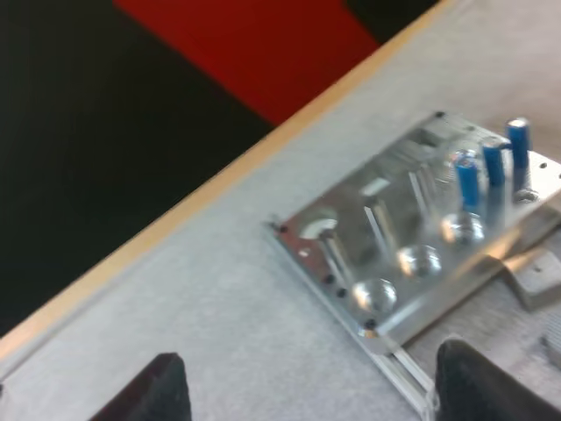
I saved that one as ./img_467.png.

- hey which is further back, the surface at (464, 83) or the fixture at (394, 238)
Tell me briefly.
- The surface at (464, 83).
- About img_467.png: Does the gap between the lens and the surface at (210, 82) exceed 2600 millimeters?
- no
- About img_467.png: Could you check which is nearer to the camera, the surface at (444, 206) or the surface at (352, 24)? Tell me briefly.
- The surface at (444, 206), it seems.
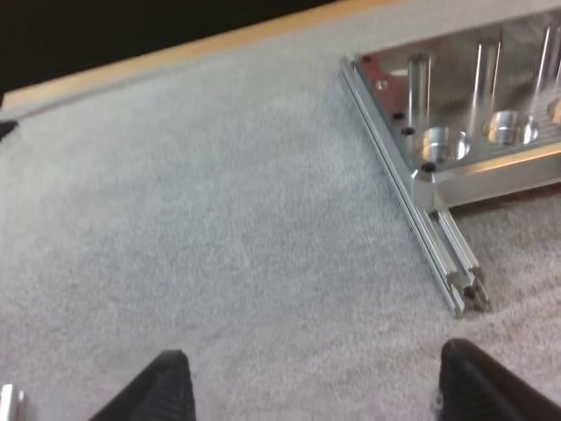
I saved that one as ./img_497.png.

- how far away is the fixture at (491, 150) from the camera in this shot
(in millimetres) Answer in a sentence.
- Its depth is about 391 millimeters.
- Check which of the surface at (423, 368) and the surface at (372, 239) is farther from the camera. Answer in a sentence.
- The surface at (372, 239) sits farther back.
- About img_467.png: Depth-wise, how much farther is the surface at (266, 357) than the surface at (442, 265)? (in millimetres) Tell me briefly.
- Roughly 75 millimeters farther from the camera.
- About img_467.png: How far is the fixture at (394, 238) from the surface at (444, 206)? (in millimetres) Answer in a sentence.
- They're about 57 millimeters apart.
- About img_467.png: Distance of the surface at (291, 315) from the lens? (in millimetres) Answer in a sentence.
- I'd estimate 571 millimeters.
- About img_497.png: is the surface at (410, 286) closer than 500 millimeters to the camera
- yes
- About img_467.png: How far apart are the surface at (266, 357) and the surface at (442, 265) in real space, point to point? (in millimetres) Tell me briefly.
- Roughly 203 millimeters.
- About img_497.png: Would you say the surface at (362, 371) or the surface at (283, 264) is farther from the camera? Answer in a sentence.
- The surface at (283, 264) is the more distant one.
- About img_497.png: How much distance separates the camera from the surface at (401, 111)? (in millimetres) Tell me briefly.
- About 437 millimeters.
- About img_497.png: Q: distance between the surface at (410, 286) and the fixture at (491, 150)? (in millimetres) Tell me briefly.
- Around 115 millimeters, point to point.
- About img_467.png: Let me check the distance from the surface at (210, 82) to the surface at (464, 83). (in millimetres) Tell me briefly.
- Looks like 534 millimeters.
